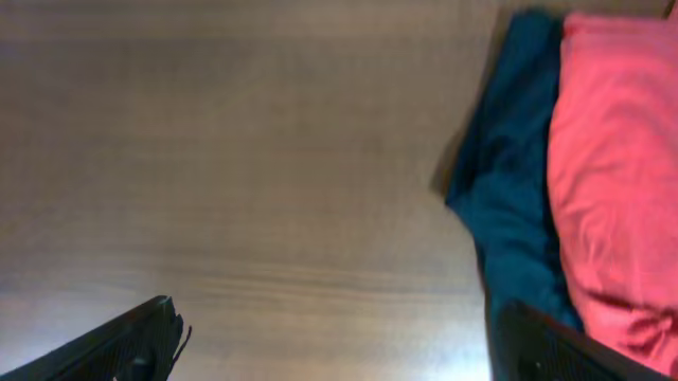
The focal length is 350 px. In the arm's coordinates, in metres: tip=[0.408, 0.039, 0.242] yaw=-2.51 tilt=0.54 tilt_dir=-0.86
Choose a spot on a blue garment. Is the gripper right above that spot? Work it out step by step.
Blue garment: pixel (498, 199)
Going straight down, the gripper lands at: (348, 250)
Offset right in the picture ≈ 0.140 m
Offset up in the picture ≈ 0.050 m
Picture right, in the arm's axes = (cos(yaw), sin(yaw)) = (cos(-2.51), sin(-2.51)) = (-0.807, -0.590)
Picture up, in the arm's axes = (-sin(yaw), cos(yaw)) = (0.590, -0.807)
Move = offset right × picture right + offset up × picture up = 0.140 × (-0.807, -0.590) + 0.050 × (0.590, -0.807) = (-0.083, -0.123) m
Target = tip + move = (0.408, 0.039) + (-0.083, -0.123) = (0.325, -0.084) m
Distance to move = √((-0.083)² + (-0.123)²) = 0.148 m
Lined up (within 0.02 m)? 0.148 ≥ 0.02, so no
